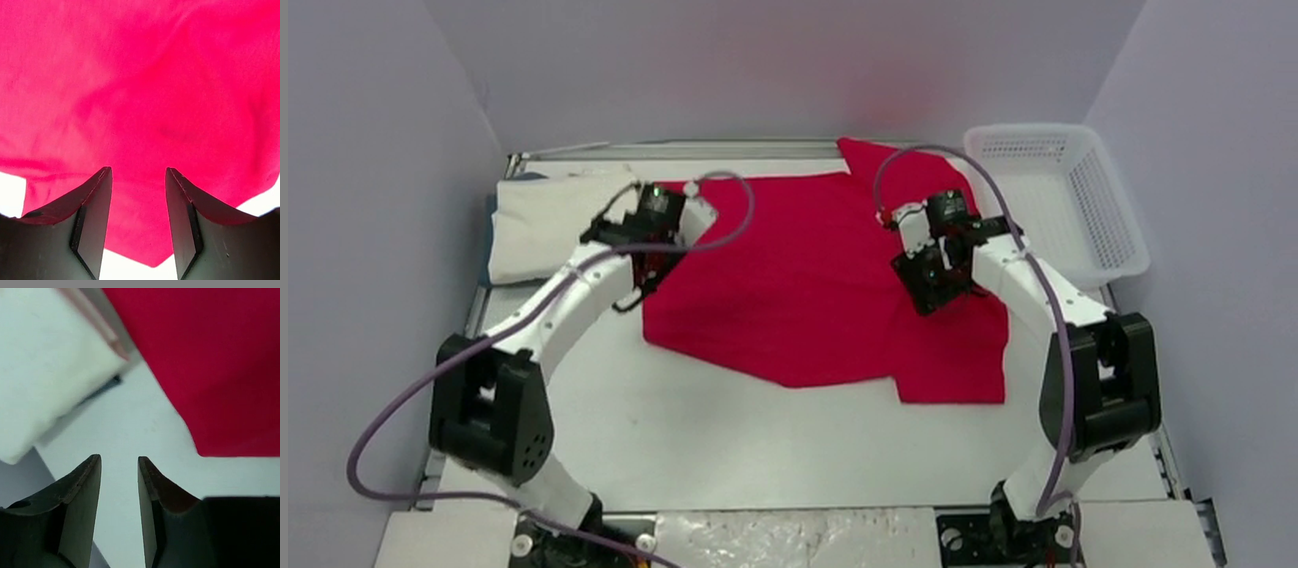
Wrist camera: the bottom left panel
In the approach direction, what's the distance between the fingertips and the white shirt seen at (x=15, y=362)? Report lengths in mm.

144

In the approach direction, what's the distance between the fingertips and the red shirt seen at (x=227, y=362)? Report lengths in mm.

106

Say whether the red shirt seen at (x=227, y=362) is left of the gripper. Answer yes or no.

no

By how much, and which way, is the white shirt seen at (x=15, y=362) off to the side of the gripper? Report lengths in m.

0.120 to the left

